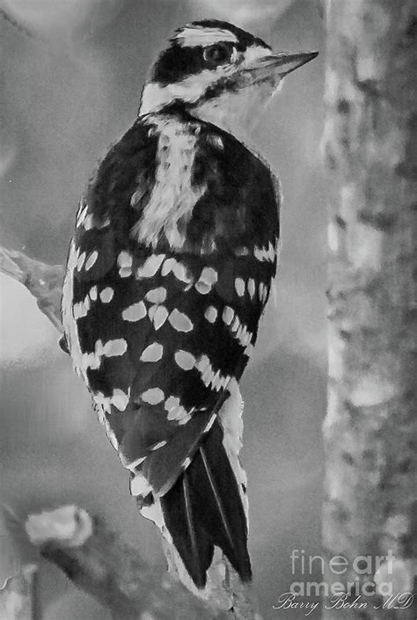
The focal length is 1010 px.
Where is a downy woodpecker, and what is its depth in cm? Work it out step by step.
Pixel: (181, 284)
Opposite edges: (186, 574), (194, 25)
Size in pixels = √((194 − 186)² + (574 − 25)²) = 549 px
True size ≈ 15.5 cm
Depth = focal length × true size ÷ size in pixels = 1010 × 15.5 ÷ 549 = 28.5 cm
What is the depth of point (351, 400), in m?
0.287
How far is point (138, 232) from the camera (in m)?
0.285
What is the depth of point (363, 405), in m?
0.285
